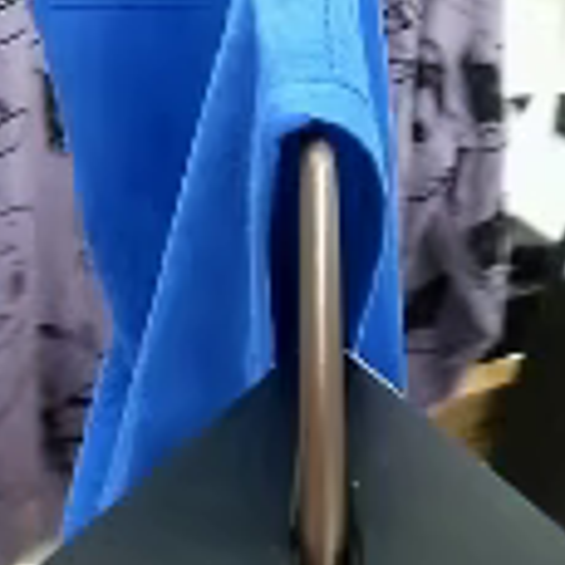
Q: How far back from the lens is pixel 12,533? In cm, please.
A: Depth: 78.7 centimeters.
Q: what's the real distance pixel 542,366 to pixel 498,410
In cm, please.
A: roughly 15.3 centimeters
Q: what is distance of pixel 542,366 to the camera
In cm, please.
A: About 214.4 centimeters from the camera.
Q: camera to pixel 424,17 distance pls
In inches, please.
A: About 32.9 inches from the camera.
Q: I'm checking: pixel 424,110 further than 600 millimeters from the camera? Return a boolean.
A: True
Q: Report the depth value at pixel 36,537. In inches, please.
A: It's roughly 31.9 inches from the lens.
